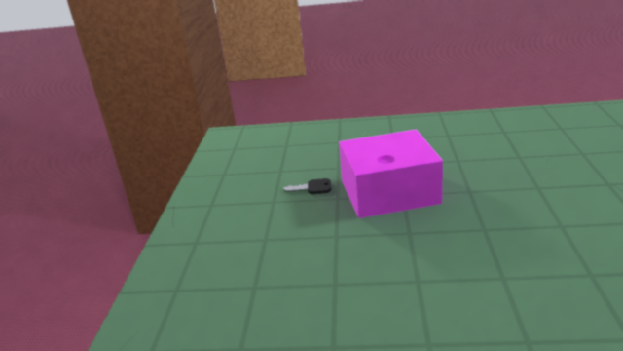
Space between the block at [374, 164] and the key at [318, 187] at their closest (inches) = 0.4
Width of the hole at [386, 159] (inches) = 0.6
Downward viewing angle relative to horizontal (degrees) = 29
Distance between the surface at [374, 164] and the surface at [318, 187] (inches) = 2.6
